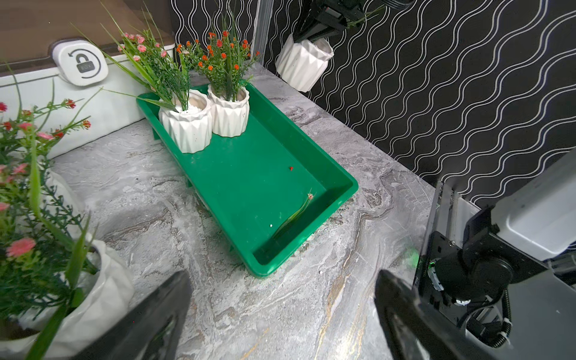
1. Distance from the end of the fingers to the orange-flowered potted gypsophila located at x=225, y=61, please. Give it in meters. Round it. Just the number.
0.37
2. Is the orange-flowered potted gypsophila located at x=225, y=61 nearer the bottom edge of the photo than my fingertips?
no
